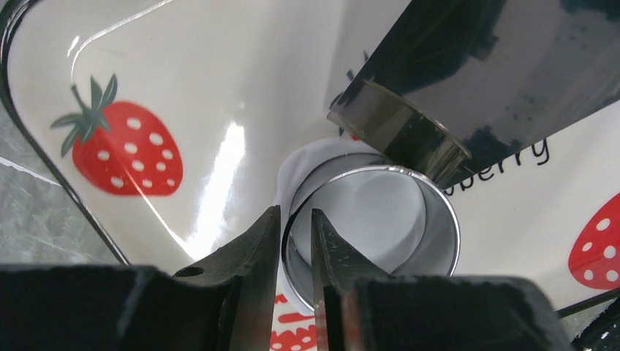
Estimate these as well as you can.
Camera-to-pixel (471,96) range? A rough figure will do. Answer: 15 cm
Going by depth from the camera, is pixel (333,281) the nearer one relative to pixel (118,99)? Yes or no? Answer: yes
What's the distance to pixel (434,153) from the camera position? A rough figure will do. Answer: 15 cm
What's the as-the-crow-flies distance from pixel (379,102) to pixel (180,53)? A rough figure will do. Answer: 9 cm
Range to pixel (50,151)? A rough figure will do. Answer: 16 cm
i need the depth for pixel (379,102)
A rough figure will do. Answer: 15 cm
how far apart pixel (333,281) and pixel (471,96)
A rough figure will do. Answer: 12 cm
